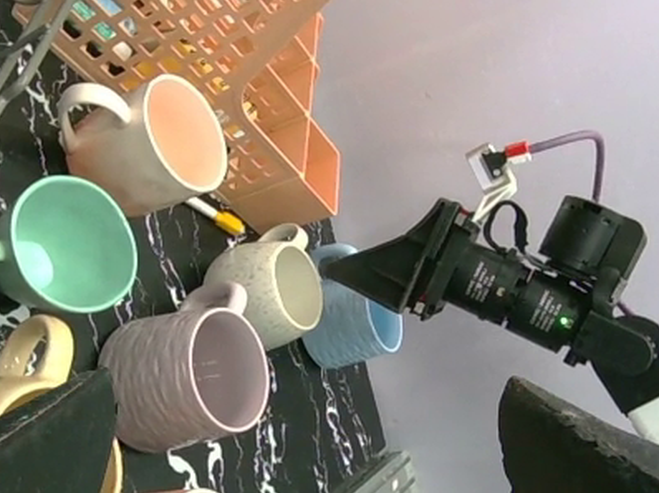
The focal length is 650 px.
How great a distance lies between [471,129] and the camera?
0.813 metres

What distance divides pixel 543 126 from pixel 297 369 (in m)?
0.402

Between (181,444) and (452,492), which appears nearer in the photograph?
(181,444)

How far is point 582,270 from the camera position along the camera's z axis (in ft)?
1.604

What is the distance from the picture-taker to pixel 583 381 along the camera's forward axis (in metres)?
0.762

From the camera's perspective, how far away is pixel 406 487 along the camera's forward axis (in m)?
0.849

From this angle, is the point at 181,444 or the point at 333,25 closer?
the point at 181,444

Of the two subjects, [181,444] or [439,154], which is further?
[439,154]

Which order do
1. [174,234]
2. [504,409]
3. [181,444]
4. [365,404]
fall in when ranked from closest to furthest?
[504,409], [181,444], [174,234], [365,404]

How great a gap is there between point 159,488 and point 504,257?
318 mm

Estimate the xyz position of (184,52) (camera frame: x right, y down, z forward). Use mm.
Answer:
(-110, -146, 501)

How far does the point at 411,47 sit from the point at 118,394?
59.8cm

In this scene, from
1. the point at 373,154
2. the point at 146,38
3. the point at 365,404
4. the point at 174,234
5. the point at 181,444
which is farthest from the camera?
the point at 373,154

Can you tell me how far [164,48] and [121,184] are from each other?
11.5cm

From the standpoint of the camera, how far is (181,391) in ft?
1.356

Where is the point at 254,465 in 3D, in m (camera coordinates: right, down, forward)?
(-0.069, 0.201, 0.580)

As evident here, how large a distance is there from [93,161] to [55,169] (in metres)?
0.035

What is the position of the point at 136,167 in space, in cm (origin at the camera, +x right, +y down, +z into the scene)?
(-13.2, -5.3, 44.7)

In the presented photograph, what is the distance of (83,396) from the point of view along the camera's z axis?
0.127 meters

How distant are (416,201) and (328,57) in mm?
232

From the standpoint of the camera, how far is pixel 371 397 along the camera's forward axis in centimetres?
82.9

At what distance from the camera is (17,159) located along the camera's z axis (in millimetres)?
444

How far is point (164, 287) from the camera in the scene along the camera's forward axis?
54.0 cm
